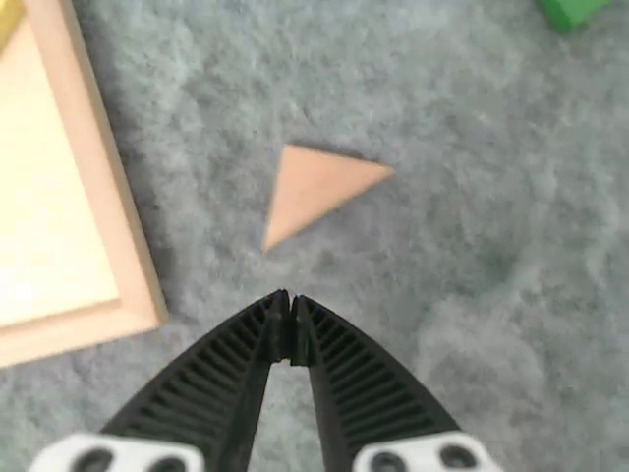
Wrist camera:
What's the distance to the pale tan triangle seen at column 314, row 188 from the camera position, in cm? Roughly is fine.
14 centimetres

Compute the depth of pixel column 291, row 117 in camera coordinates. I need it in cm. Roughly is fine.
14 centimetres

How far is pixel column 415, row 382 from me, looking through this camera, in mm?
94 millimetres

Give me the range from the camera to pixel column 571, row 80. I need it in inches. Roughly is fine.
6 inches

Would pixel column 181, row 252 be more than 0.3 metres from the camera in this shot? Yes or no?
no

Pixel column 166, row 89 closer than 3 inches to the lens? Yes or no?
no

